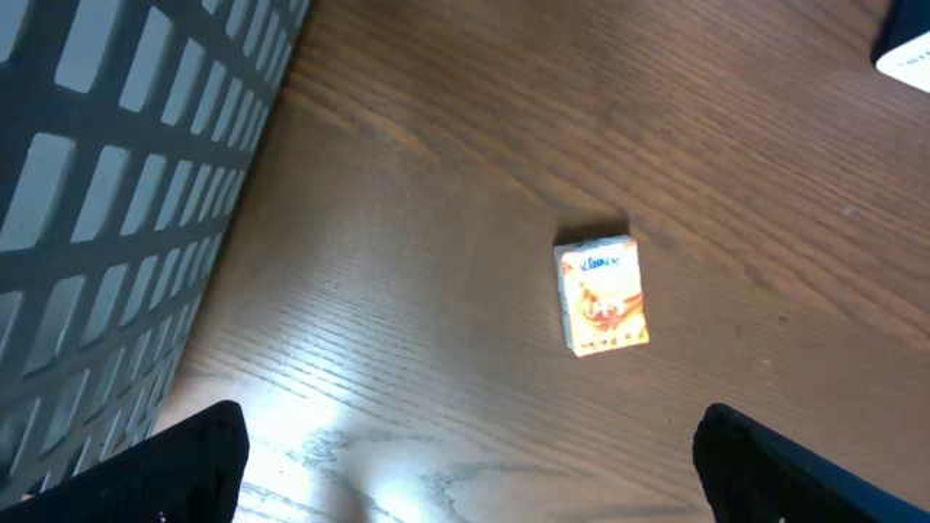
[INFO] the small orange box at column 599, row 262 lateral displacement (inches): 3.4 right
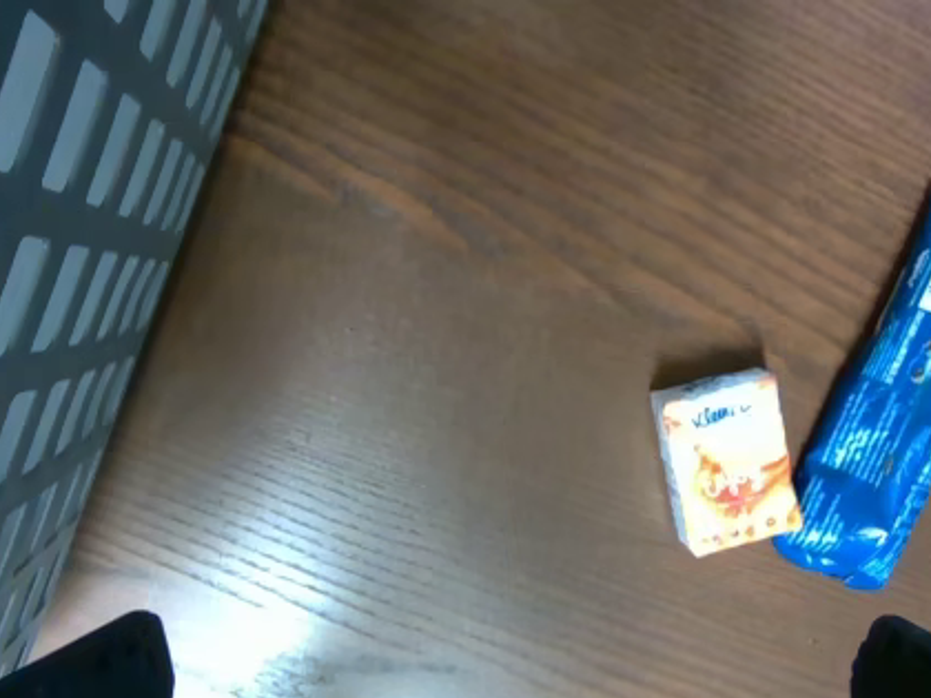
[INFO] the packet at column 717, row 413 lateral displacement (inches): 3.6 right
